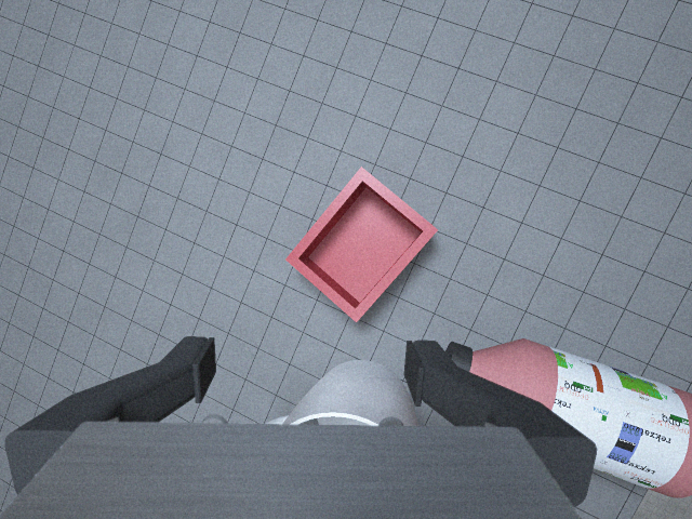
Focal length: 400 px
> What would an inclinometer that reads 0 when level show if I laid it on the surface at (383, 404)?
88°
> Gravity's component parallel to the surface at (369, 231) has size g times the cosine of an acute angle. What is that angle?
90°
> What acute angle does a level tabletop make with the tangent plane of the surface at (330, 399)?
89°
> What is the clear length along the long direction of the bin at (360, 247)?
7.1 centimetres
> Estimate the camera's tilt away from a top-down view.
8°
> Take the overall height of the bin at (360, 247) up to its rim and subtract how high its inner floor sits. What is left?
3.2 centimetres
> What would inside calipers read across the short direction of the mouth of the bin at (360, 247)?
5.4 centimetres
